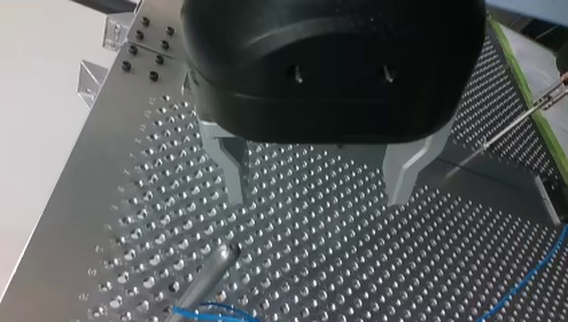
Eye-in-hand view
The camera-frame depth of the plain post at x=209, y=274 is 21.2 cm.
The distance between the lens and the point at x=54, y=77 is 43.3 cm.
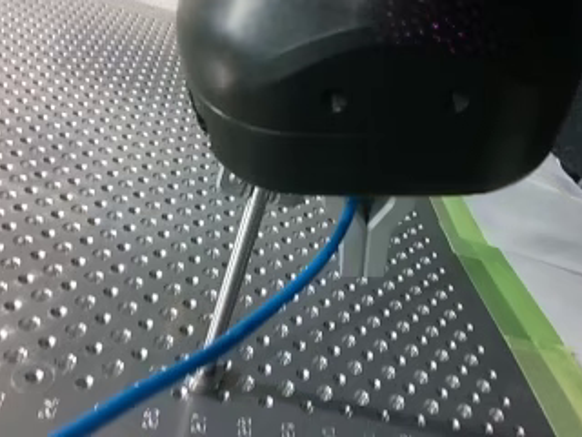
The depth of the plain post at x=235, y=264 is 22.1 cm.
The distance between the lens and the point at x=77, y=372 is 24.4 cm.
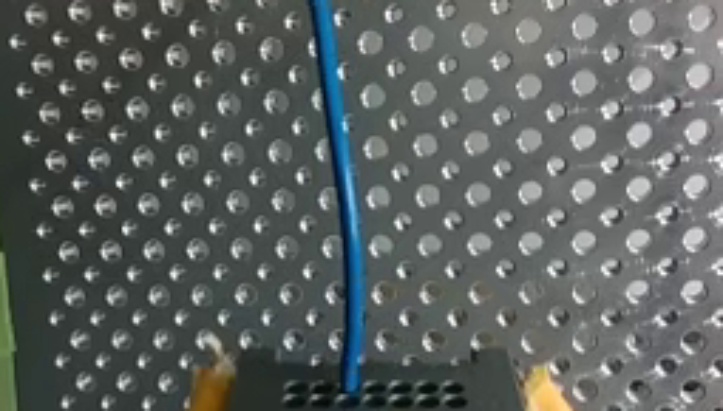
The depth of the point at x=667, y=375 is 33.1 cm.
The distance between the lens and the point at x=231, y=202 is 36.0 cm.
